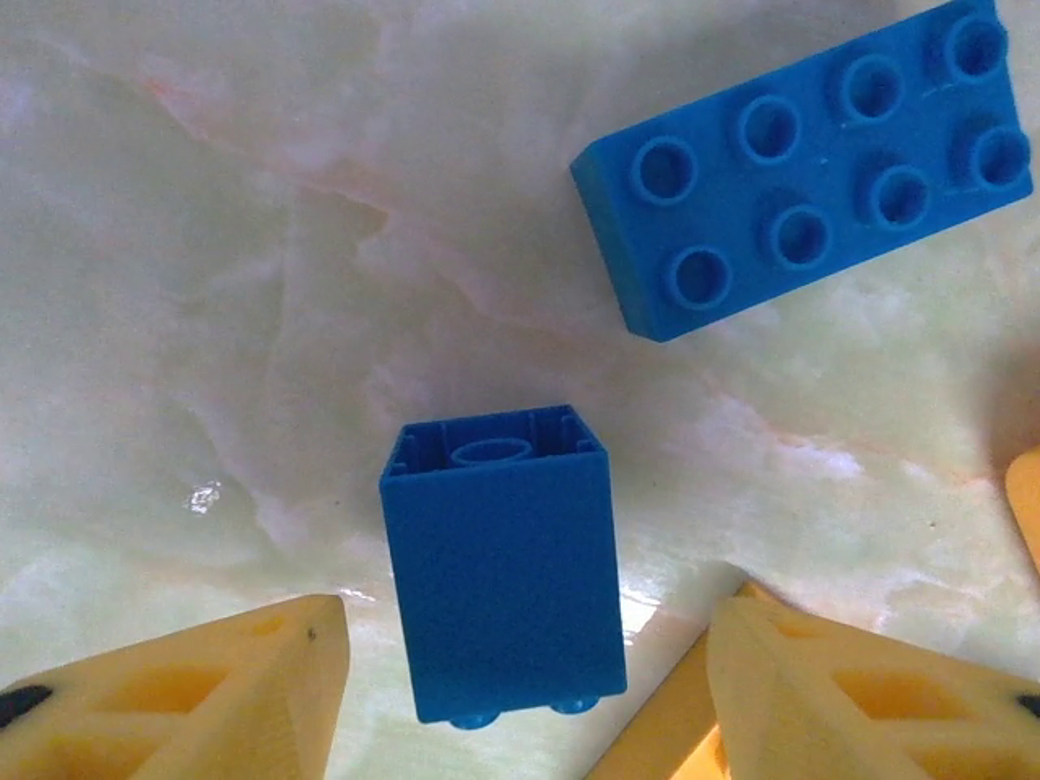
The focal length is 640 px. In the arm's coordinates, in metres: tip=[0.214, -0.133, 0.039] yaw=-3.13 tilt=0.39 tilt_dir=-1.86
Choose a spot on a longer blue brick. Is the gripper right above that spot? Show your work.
Longer blue brick: at (814, 164)
Where the gripper would land: (527, 589)
Gap right in the picture: about 0.043 m
Gap up in the picture: about 0.063 m
Picture right, in the arm's axes = (cos(yaw), sin(yaw)) = (cos(-3.13), sin(-3.13)) = (-1.000, -0.012)
Picture up, in the arm's axes = (-sin(yaw), cos(yaw)) = (0.012, -1.000)
Move = gap right * picture right + gap up * picture up = 0.043 * (-1.000, -0.012) + 0.063 * (0.012, -1.000) = (-0.042, -0.064) m
Target = tip + move = (0.214, -0.133) + (-0.042, -0.064) = (0.172, -0.197) m
Length of the move = sqrt((-0.042)^2 + (-0.064)^2) = 0.077 m
Lined up (within 0.02 m)? 0.077 >= 0.02, so no
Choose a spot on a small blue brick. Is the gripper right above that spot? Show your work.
Small blue brick: at (502, 561)
Where the gripper would land: (527, 589)
Gap right in the picture: about -0.004 m
Gap up in the picture: about 0.006 m
Picture right, in the arm's axes = (cos(yaw), sin(yaw)) = (cos(-3.13), sin(-3.13)) = (-1.000, -0.012)
Picture up, in the arm's axes = (-sin(yaw), cos(yaw)) = (0.012, -1.000)
Move = gap right * picture right + gap up * picture up = -0.004 * (-1.000, -0.012) + 0.006 * (0.012, -1.000) = (0.004, -0.006) m
Target = tip + move = (0.214, -0.133) + (0.004, -0.006) = (0.218, -0.139) m
Length of the move = sqrt(0.004^2 + (-0.006)^2) = 0.007 m
Lined up (within 0.02 m)? 0.007 < 0.02, so yes
